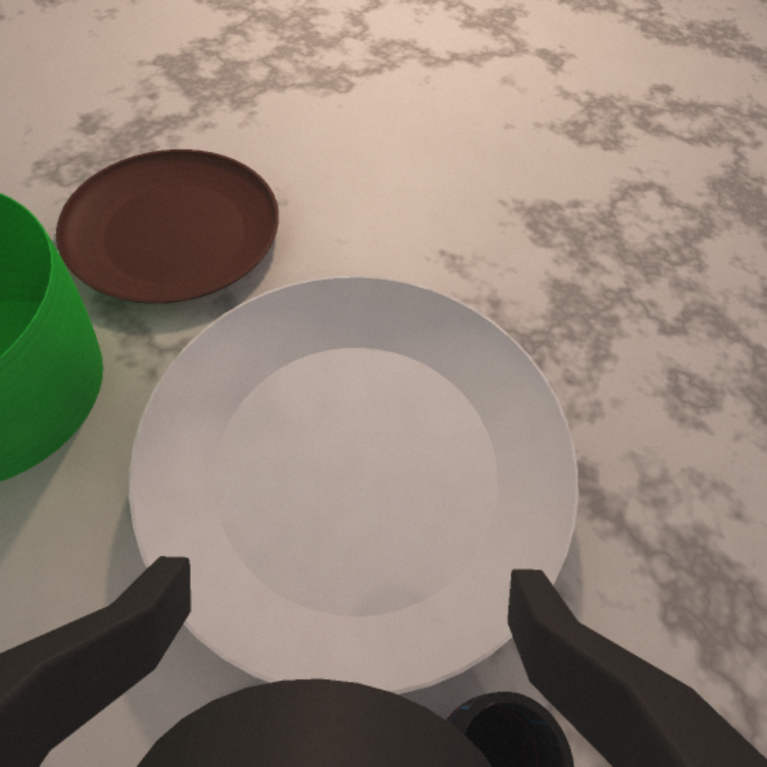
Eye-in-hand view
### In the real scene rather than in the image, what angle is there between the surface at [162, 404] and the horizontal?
48°

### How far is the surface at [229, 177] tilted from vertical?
67°

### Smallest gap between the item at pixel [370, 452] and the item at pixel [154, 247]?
0.042 meters

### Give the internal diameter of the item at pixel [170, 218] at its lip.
0.167 meters

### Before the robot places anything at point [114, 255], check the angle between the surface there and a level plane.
2°

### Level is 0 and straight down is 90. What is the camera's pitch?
60°

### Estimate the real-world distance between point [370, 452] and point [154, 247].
0.249 meters

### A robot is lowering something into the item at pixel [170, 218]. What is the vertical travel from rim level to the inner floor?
0.014 meters

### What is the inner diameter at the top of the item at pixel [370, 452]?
0.261 meters

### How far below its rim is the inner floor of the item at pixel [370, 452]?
0.034 meters

